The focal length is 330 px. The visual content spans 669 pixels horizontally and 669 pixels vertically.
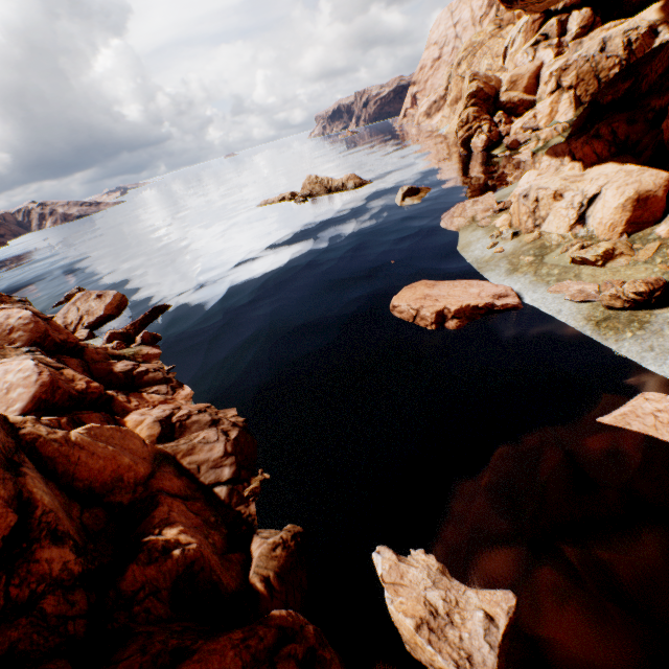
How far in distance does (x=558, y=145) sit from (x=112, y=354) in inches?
1008

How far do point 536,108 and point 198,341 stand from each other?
43.7 meters

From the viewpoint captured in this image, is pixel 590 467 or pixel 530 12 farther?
pixel 530 12

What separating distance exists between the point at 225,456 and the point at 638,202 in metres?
16.8

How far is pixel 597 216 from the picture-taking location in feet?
44.9

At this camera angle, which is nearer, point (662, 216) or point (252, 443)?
point (252, 443)

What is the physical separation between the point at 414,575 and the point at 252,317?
597 inches

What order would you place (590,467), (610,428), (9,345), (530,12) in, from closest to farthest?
1. (590,467)
2. (610,428)
3. (9,345)
4. (530,12)

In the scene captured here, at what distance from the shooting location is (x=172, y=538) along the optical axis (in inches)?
246

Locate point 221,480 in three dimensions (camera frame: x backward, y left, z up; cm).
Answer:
(-950, 322, -414)

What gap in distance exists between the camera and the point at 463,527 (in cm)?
750

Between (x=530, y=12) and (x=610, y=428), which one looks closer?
(x=610, y=428)

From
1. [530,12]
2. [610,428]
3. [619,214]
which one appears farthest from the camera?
[530,12]

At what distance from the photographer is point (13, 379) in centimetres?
914

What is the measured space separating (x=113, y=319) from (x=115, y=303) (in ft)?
4.29

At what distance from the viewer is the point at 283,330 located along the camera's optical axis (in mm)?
16984

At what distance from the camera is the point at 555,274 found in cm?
1390

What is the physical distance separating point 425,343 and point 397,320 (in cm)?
226

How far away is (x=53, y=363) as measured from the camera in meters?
11.0

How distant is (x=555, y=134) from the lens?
111ft

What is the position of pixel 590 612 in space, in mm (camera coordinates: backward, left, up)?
(-5914, -4519, -4907)

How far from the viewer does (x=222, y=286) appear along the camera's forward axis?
2475cm

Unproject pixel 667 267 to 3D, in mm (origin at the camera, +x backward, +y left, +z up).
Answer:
(-11109, -11057, 2239)
